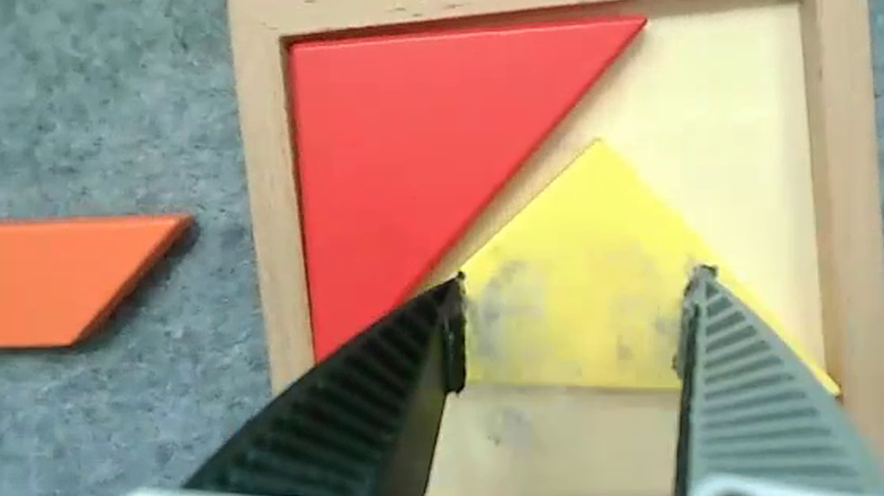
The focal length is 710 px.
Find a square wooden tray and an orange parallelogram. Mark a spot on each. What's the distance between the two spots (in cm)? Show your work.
Square wooden tray: pixel (261, 218), depth ≈ 14.3 cm
Orange parallelogram: pixel (71, 275), depth ≈ 14.3 cm
Difference in the image plane ≈ 3.9 cm
Depth difference = 14.3 - 14.3 = 0.0 cm
Straight-line distance = sqrt(difference in the image plane^2 + depth difference^2) = sqrt(3.9^2 + 0.0^2) = 3.9 cm
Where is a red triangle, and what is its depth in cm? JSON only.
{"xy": [413, 128], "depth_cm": 14.0}
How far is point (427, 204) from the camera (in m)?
0.14
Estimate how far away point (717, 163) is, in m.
0.15
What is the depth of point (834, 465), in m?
0.08
